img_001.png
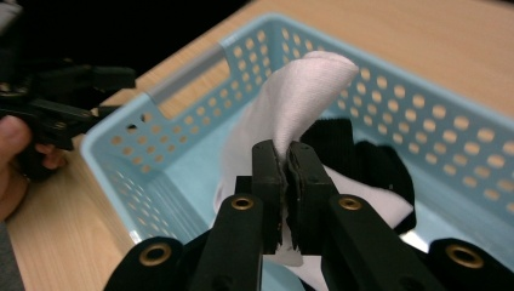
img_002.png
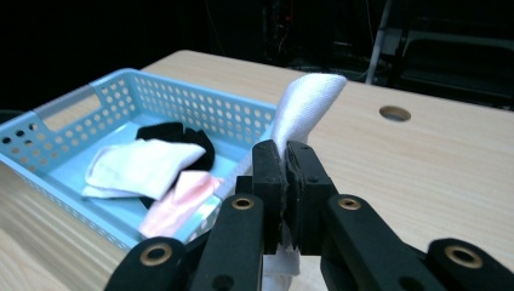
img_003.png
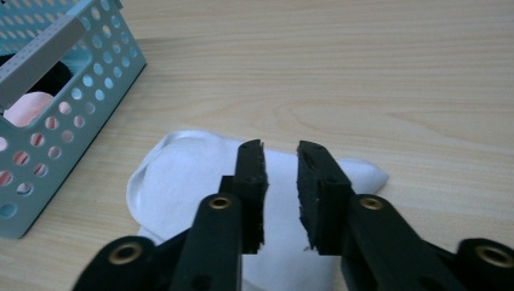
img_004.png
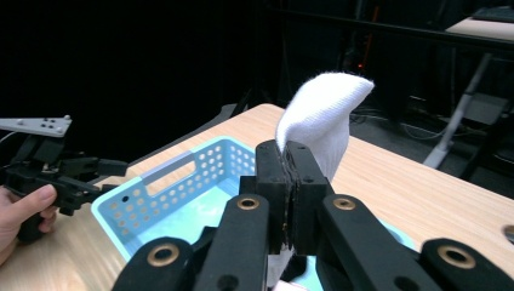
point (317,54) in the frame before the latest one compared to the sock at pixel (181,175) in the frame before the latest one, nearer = the sock at pixel (181,175) in the frame before the latest one
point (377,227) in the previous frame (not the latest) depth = 6.0cm
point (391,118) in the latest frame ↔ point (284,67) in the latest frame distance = 73.1cm
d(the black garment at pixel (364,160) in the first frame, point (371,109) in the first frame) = 4.7cm
